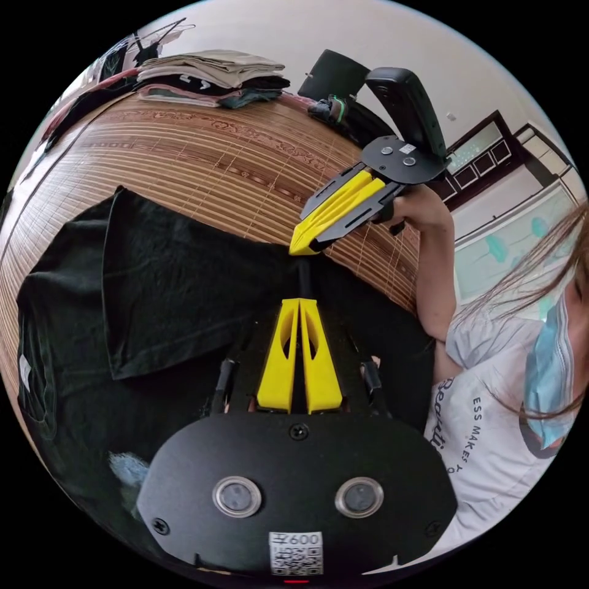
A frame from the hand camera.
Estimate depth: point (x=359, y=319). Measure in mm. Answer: 260 mm
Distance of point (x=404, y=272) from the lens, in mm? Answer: 355 mm
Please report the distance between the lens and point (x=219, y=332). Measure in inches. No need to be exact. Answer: 7 in
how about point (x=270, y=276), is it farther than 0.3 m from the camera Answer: no
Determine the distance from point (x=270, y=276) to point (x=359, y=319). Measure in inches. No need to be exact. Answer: 6 in
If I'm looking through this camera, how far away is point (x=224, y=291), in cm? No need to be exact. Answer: 19 cm
